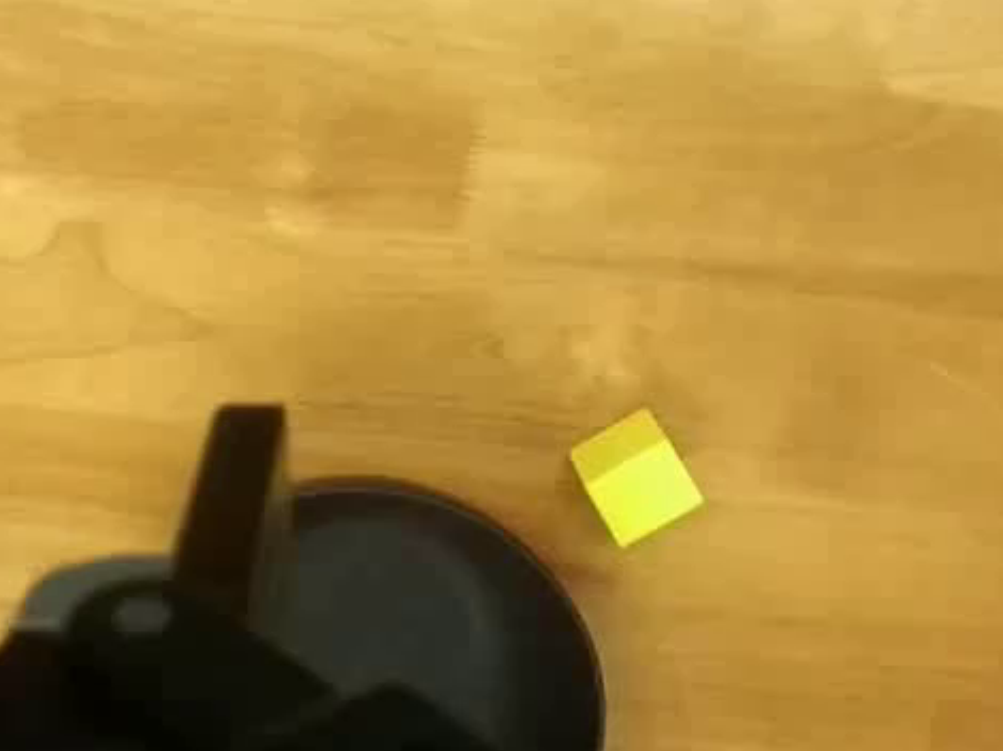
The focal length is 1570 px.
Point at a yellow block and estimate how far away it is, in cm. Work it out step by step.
Location: (632, 472)
Edges: (608, 430), (662, 527)
Size in the image = sqrt((662 - 608)**2 + (527 - 430)**2) = 111 px
Actual size ~ 3.9 cm
Depth = focal length * actual size / size in the image = 1570 * 3.9 / 111 = 55.2 cm
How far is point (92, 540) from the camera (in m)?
0.585
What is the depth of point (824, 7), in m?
0.552
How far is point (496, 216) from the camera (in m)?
0.564
